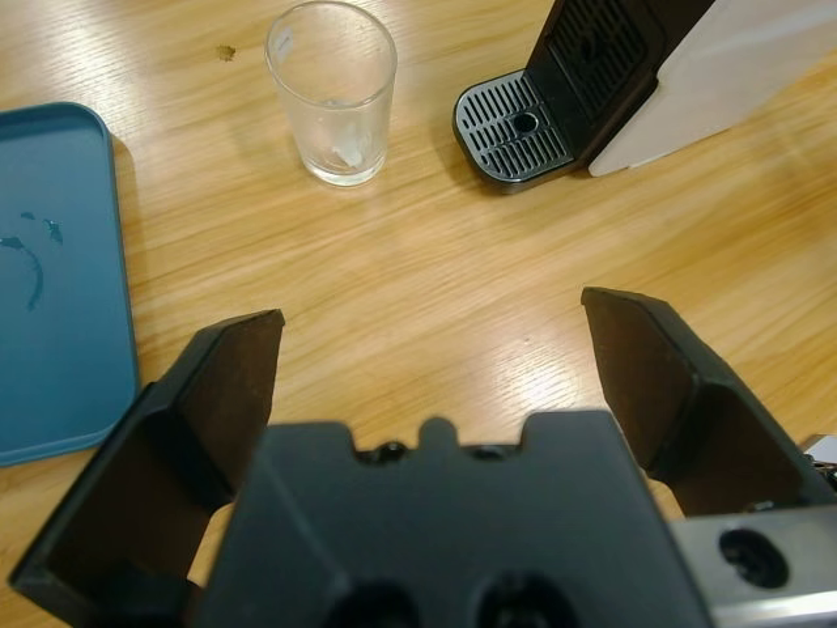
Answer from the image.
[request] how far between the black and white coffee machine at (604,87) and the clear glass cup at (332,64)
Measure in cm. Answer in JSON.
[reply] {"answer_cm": 18.5}
